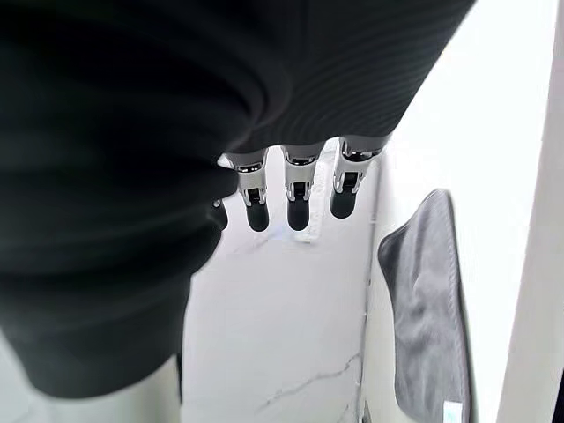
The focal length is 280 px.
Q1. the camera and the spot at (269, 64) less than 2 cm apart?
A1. no

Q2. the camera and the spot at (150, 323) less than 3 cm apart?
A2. no

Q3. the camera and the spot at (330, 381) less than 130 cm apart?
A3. yes

